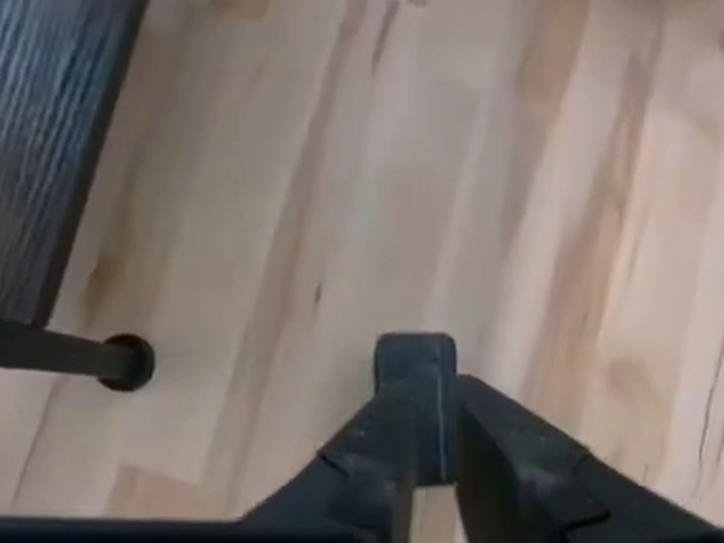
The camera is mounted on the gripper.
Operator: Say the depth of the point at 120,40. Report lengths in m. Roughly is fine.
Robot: 0.23 m.
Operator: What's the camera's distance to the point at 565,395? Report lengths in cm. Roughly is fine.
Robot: 31 cm.
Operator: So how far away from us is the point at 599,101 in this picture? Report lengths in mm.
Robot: 342 mm.
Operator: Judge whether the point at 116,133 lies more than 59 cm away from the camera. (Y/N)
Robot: N.
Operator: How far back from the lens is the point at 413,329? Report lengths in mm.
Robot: 316 mm.
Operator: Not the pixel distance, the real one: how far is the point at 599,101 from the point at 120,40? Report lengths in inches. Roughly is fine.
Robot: 10 in.
